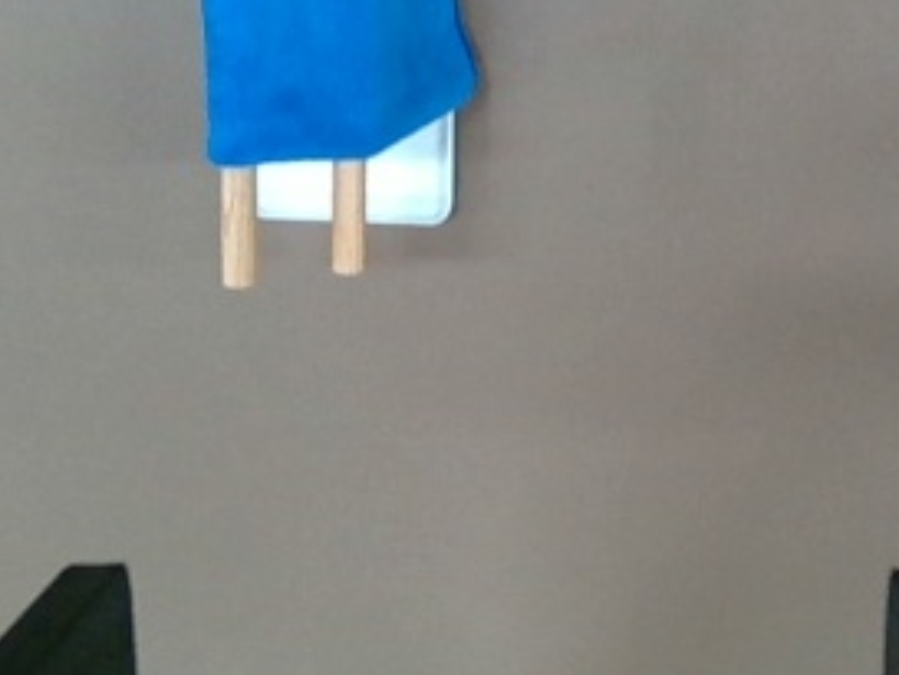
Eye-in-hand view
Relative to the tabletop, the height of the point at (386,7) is 10 cm.
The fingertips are 50 cm off the tabletop.
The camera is 65 cm above the tabletop.
